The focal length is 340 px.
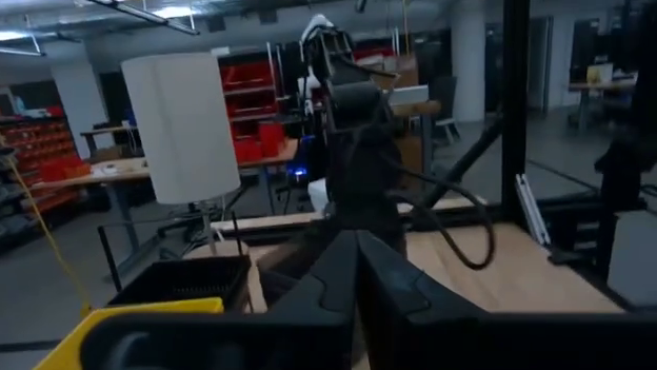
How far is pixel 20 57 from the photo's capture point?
14.012 ft

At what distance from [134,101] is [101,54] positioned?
5.009 meters

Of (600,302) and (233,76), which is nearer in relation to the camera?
(600,302)

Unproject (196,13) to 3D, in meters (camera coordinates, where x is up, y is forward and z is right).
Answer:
(2.223, 4.419, -1.712)

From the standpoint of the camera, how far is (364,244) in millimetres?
94

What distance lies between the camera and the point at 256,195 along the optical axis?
3.522 meters

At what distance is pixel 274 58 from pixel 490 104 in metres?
2.877

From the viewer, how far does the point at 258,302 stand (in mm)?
585

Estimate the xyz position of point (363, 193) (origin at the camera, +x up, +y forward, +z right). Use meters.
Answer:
(-0.010, 0.391, 0.040)

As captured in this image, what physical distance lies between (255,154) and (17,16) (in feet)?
13.645

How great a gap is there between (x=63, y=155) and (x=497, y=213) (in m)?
4.581

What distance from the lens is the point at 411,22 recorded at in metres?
4.394

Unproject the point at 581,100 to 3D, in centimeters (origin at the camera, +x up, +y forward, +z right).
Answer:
(109.5, 439.6, 329.3)

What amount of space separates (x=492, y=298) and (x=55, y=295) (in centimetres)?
285.8

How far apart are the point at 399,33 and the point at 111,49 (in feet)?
12.476

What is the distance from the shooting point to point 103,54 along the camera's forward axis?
14.725 ft

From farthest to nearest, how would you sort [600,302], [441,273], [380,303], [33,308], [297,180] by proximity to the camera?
1. [297,180]
2. [33,308]
3. [441,273]
4. [600,302]
5. [380,303]

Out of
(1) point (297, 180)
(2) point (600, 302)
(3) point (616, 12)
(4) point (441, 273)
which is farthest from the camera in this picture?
(3) point (616, 12)

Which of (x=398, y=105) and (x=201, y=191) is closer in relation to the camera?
(x=201, y=191)

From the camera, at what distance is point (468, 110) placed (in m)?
4.489

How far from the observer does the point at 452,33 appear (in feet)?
14.326

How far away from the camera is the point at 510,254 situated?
0.648 meters

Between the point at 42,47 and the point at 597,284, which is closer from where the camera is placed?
the point at 597,284
